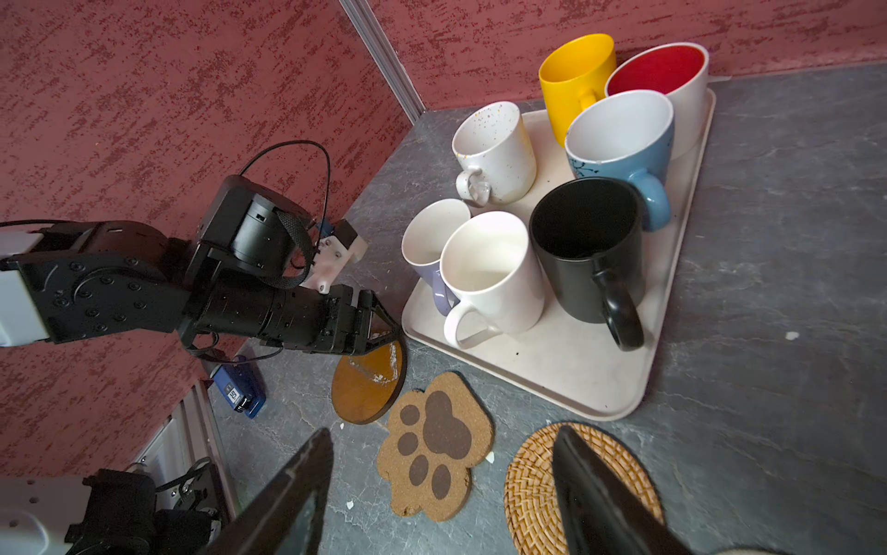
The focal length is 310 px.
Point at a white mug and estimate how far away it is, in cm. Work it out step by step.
Position in the image: (485, 164)
Endpoints: (456, 158), (532, 149)
Span in pixels = sqrt((532 - 456)^2 + (158 - 149)^2) = 77 px
Real span: about 9.3 cm
Depth = focal length * real span / span in pixels = 310 * 9.3 / 77 = 37.4 cm
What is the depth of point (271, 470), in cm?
39.5
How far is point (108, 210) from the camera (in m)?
0.47
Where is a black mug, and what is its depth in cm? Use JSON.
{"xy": [586, 218], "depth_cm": 29.1}
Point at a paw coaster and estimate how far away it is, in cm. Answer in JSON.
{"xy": [439, 440], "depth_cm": 30.4}
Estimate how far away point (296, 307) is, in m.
0.31
